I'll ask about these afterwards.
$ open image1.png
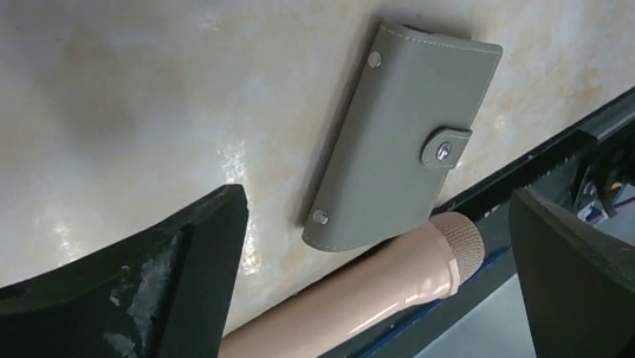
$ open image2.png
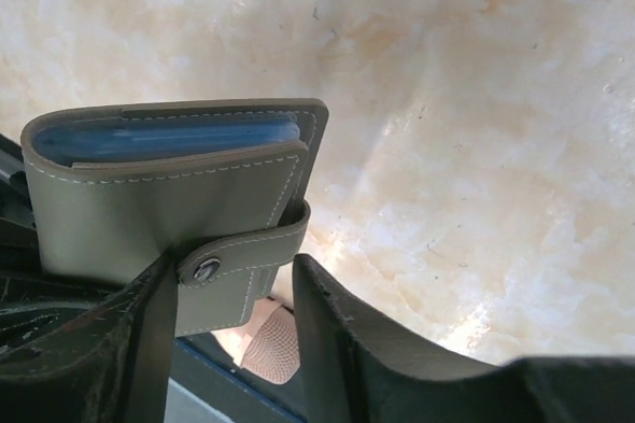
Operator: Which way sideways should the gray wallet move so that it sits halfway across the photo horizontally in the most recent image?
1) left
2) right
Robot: 2) right
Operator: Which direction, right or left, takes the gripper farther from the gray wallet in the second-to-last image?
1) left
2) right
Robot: 1) left
